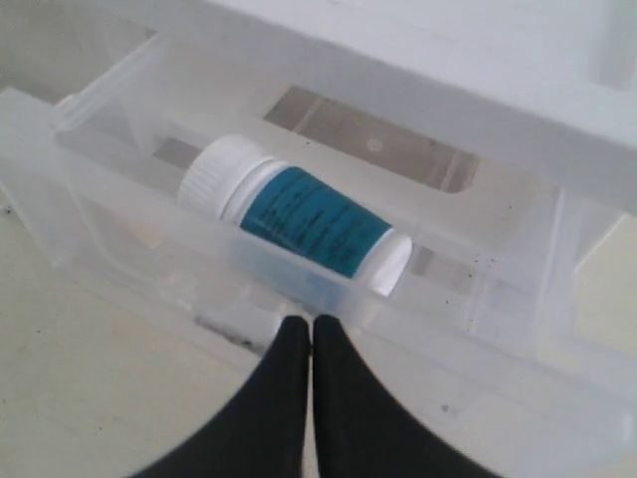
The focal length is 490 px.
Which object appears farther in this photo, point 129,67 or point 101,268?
point 101,268

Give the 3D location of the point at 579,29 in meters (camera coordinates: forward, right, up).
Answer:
(0.146, 0.078, 0.056)

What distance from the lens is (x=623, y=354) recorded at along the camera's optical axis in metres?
0.345

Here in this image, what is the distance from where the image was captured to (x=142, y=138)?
8.76 inches

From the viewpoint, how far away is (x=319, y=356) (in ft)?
0.310

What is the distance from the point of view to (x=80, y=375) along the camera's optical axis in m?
0.313

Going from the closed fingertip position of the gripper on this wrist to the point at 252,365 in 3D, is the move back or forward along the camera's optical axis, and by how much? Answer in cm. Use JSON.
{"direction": "forward", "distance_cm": 20.4}

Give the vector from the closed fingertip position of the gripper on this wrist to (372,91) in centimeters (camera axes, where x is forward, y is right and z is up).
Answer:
(1.3, 1.6, 6.7)

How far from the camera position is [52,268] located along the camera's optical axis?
361 millimetres

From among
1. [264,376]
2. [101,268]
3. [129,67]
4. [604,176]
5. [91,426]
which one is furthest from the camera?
[101,268]

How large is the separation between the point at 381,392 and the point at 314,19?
0.101m

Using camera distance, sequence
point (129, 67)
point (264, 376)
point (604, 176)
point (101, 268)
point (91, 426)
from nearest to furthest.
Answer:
point (264, 376) → point (604, 176) → point (129, 67) → point (91, 426) → point (101, 268)

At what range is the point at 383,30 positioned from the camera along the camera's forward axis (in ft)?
0.443

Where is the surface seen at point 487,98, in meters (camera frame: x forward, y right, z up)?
(0.120, 0.041, 0.029)

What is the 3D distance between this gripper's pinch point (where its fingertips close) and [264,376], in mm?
35

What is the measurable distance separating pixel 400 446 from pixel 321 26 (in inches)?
4.26

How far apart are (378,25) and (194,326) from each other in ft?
0.853

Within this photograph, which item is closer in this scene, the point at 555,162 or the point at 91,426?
the point at 555,162

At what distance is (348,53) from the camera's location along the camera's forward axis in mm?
130

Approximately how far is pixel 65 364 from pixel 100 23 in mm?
225

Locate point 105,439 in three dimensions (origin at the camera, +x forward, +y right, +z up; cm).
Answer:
(29.0, -12.4, -12.9)

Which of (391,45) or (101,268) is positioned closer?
(391,45)

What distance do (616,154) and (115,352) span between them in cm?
30.8

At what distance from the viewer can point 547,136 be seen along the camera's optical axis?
119mm

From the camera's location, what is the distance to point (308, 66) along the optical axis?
138mm

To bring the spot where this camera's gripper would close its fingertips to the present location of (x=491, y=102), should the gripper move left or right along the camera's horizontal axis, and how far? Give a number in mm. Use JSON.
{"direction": "right", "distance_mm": 43}

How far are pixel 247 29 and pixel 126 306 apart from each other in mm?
261
